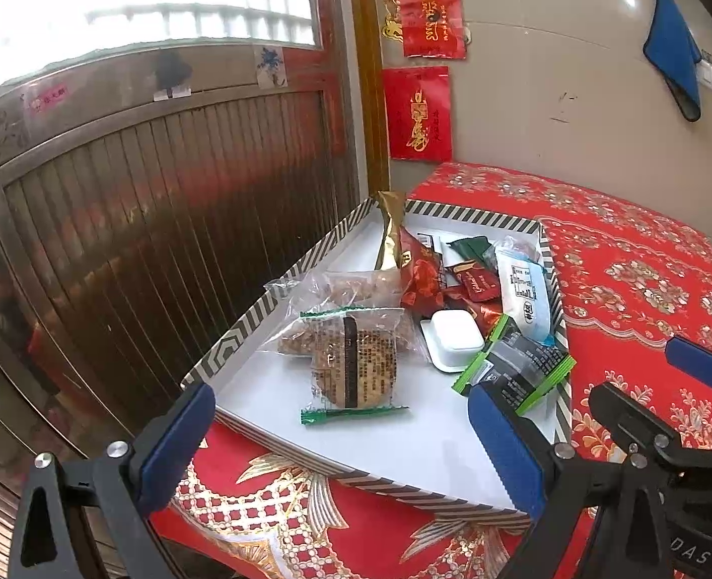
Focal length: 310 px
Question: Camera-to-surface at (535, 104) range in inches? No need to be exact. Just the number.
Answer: 22

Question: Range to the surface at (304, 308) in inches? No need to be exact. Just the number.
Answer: 9

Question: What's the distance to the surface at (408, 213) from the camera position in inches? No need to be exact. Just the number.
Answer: 15

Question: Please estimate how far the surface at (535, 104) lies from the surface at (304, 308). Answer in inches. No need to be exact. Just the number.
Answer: 29

